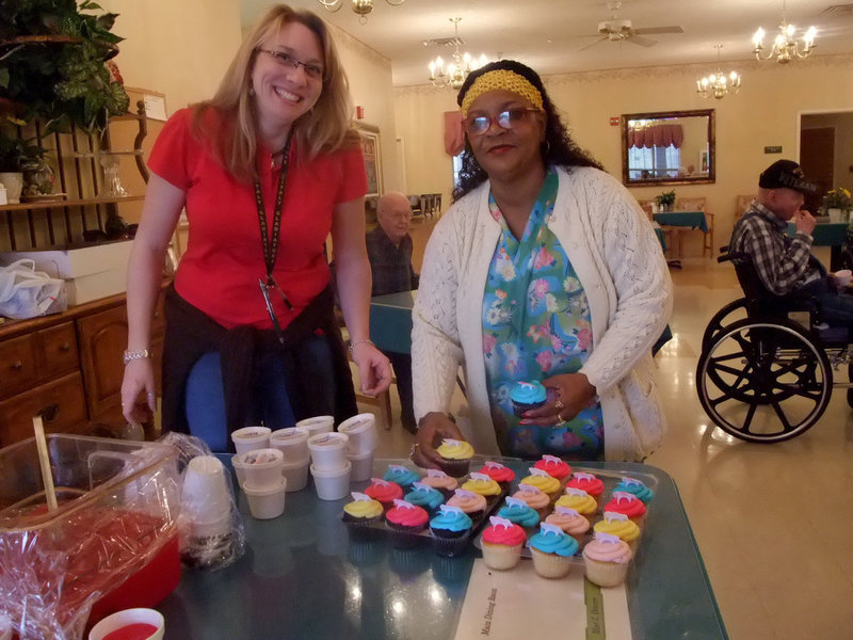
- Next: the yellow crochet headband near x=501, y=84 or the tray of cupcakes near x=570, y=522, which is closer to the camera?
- the tray of cupcakes
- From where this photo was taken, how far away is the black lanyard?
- 2.26 m
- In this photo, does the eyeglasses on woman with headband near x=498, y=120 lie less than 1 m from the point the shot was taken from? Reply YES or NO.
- NO
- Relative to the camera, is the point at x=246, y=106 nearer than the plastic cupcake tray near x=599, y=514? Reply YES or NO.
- NO
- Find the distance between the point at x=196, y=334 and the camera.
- 2.25 m
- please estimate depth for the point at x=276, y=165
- 2.28 m
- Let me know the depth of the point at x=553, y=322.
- 2.25 m
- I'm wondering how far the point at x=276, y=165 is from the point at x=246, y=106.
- 0.13 m
